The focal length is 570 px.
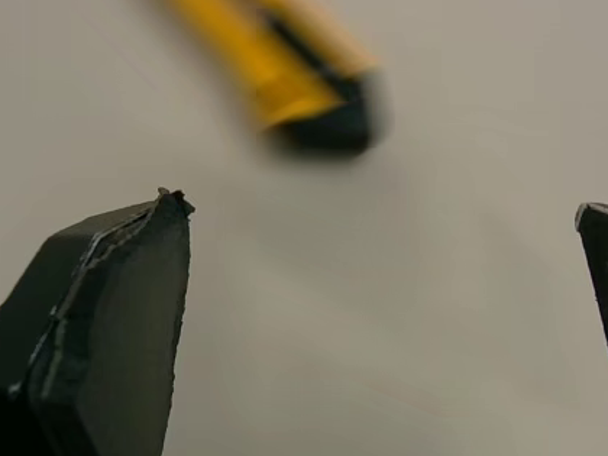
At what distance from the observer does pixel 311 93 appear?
6.85 inches

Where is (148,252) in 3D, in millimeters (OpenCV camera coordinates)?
(-21, 3, 78)

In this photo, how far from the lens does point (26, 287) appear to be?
6.5cm

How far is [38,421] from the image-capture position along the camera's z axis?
5.5 cm

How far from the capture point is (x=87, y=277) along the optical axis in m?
0.065

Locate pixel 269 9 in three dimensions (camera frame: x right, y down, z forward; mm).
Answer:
(-10, -69, 187)

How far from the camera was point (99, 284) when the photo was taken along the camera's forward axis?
0.064 metres

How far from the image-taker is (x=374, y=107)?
0.590 feet

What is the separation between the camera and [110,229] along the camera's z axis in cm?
7.5

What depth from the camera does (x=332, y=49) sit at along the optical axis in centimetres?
18.4

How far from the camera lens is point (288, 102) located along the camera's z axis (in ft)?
0.562

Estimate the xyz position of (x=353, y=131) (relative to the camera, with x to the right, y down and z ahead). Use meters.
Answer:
(0.015, -0.029, 0.173)
